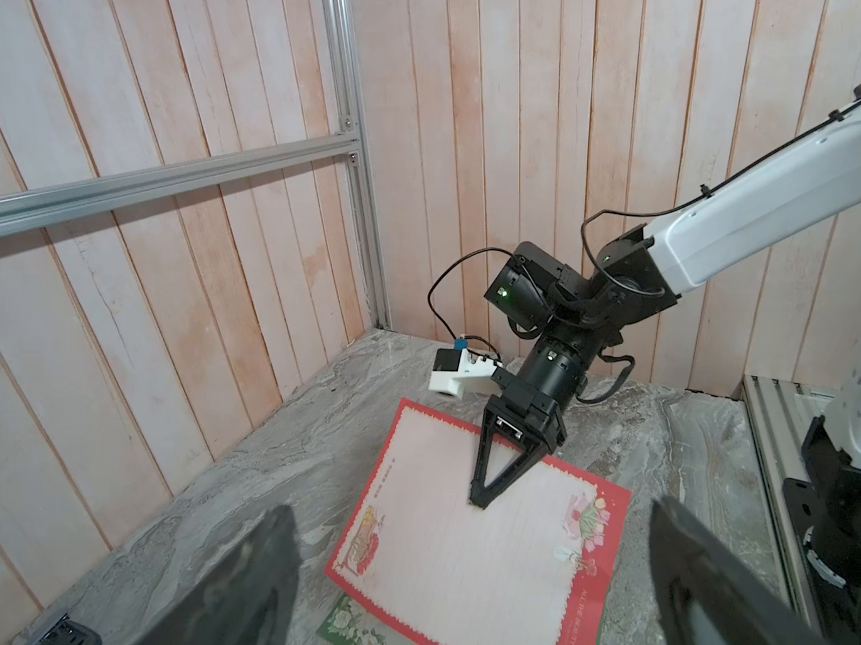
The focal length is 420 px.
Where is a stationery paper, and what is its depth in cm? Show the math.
Pixel: (466, 575)
Endpoints: (360, 499), (604, 599)
Apparent size = √((604 - 360)² + (599 - 499)²) = 264 px
Real size ≈ 22.9 cm
Depth = focal length × real size / apparent size = 420 × 22.9 / 264 = 36.4 cm
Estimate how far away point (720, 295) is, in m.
0.666
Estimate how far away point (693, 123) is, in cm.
59.9
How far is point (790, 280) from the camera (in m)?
0.622
